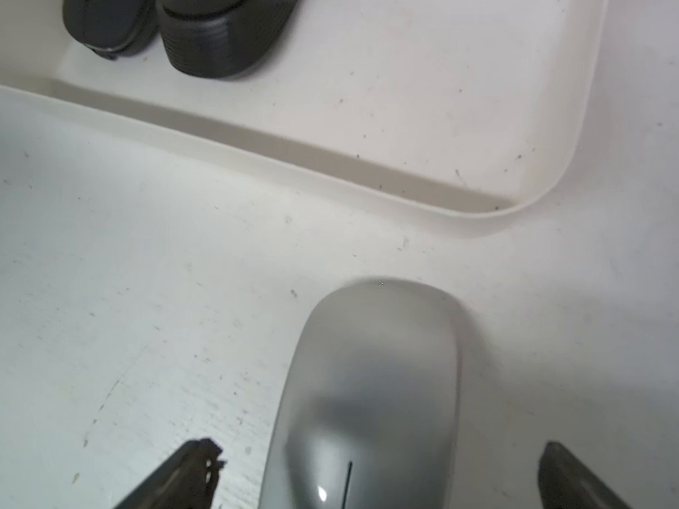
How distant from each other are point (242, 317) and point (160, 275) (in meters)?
0.044

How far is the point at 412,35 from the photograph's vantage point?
6.57 inches

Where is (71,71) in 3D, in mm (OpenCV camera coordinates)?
(-147, -95, 216)

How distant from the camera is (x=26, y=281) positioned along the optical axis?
0.187 m

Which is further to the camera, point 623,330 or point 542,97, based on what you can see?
point 542,97

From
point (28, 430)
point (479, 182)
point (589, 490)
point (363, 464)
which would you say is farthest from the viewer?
point (28, 430)

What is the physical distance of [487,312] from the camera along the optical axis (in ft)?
0.432

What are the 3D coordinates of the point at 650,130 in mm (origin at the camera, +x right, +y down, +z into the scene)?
(117, -43, 132)

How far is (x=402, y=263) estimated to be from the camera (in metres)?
0.143

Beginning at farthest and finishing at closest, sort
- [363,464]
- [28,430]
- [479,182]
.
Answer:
[28,430] > [479,182] > [363,464]

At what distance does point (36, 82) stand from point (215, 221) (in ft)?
0.480

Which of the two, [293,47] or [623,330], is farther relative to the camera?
[293,47]

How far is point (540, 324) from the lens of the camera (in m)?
0.127

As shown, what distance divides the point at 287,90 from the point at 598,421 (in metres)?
0.174

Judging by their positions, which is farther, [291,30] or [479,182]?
[291,30]

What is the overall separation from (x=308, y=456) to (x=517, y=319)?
0.268ft

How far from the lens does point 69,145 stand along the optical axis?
203 mm

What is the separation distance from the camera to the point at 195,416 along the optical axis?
15.0cm

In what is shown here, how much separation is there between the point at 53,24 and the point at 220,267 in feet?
0.582

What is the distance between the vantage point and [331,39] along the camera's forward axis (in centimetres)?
17.7

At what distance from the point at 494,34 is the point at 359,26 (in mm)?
62

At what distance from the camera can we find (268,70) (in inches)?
7.18

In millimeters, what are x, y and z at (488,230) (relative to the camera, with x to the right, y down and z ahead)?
(57, -9, 138)
